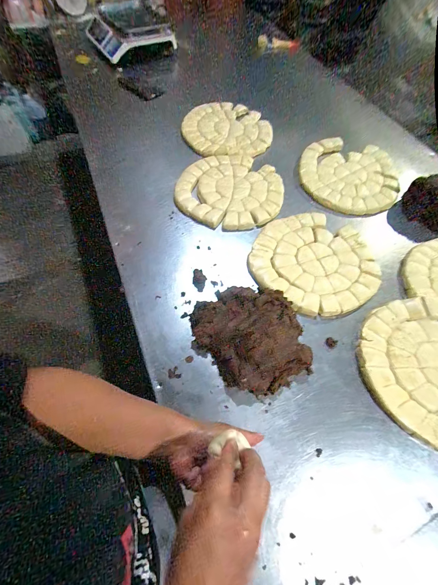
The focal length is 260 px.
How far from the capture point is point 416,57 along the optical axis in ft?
2.782

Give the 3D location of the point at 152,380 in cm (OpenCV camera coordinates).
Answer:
(-14.7, 19.2, 57.7)

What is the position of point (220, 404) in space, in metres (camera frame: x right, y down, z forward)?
(0.003, 0.236, 0.554)

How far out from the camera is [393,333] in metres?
0.615

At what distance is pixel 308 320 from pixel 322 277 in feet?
0.449

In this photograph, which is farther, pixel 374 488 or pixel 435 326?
pixel 435 326

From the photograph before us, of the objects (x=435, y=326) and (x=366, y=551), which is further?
(x=435, y=326)

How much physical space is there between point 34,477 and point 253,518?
0.852 ft

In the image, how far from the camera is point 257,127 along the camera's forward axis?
1015 mm

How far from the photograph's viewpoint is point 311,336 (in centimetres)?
62.8

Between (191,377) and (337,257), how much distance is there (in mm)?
509

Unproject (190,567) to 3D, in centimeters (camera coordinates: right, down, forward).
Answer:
(-2.3, 21.9, 21.0)

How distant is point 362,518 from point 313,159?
982mm

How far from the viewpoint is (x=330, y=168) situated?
903mm

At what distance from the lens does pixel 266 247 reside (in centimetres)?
73.3

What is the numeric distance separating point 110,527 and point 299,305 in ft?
1.755

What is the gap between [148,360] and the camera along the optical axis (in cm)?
59.7

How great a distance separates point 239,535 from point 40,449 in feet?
0.821

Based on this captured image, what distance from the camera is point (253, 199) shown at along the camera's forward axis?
0.831 metres

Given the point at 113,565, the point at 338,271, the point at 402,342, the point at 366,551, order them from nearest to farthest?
the point at 113,565 → the point at 366,551 → the point at 402,342 → the point at 338,271

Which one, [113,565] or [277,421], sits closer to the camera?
[113,565]

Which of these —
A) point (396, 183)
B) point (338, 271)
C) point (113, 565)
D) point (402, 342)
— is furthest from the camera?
point (396, 183)

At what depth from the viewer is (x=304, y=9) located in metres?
1.096
